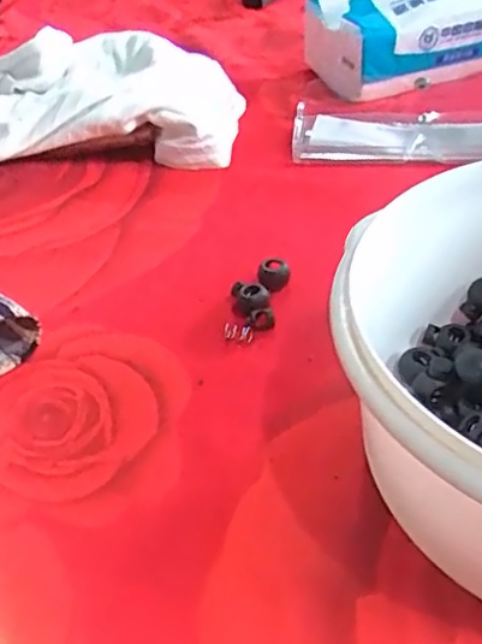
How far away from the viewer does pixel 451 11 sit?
43.6 cm

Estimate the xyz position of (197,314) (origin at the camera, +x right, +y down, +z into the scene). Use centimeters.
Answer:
(-2.1, -0.3, 32.0)

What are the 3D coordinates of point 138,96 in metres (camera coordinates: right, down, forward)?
(-0.064, -0.141, 0.420)

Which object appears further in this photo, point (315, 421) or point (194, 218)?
point (194, 218)

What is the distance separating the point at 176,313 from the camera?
1.056 ft

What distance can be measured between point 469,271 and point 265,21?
0.427 metres

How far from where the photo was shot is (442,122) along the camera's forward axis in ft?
1.349

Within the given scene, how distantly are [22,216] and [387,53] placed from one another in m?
0.256

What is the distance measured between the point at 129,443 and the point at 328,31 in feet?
1.121

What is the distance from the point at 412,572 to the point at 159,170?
29.6cm

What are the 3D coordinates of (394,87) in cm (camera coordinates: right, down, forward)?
(10.3, -15.7, 45.0)

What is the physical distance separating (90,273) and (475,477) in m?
0.247

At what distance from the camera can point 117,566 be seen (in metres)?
0.229

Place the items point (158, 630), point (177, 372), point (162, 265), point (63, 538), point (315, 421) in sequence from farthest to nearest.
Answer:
point (162, 265) > point (177, 372) > point (315, 421) > point (63, 538) > point (158, 630)

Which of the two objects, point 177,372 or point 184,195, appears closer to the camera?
point 177,372

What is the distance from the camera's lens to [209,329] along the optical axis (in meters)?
0.310

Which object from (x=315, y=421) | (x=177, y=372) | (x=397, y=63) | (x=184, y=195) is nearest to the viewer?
(x=315, y=421)

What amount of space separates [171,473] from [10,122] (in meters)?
0.271

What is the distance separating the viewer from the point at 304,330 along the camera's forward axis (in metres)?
0.305

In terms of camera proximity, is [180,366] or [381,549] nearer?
[381,549]

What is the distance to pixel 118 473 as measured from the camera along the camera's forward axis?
0.259 m

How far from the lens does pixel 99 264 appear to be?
36.0cm

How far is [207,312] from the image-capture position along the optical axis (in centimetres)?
32.1
